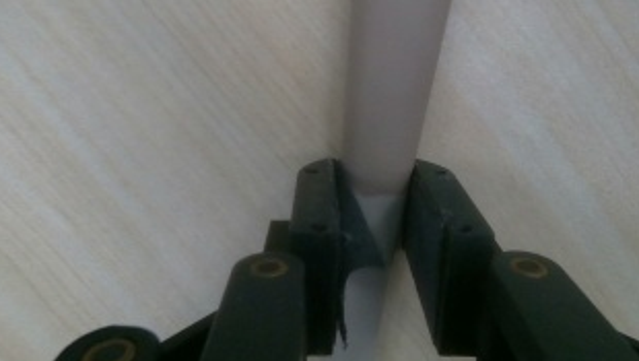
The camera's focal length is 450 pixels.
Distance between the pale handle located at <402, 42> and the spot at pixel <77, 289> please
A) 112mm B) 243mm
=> A)
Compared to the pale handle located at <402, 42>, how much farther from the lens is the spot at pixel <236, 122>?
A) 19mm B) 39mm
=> B)
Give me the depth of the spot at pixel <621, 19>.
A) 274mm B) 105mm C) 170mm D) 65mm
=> B)
